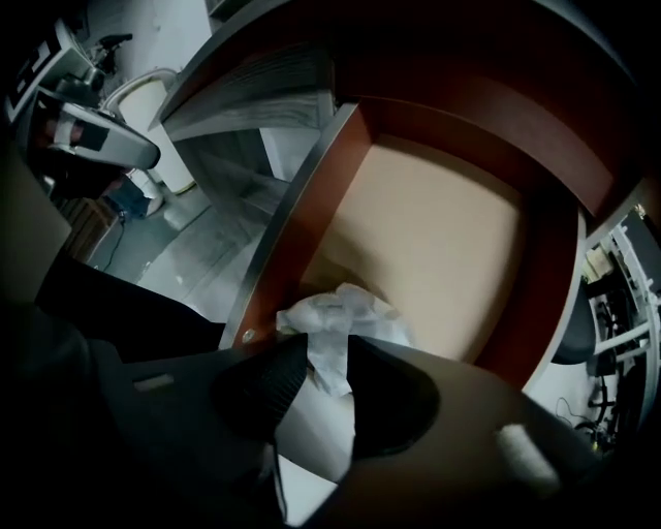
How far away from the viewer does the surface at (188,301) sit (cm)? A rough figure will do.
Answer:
about 79 cm
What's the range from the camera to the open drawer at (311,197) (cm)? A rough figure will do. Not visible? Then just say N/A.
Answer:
about 10 cm
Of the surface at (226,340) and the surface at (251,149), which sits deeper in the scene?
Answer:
the surface at (251,149)
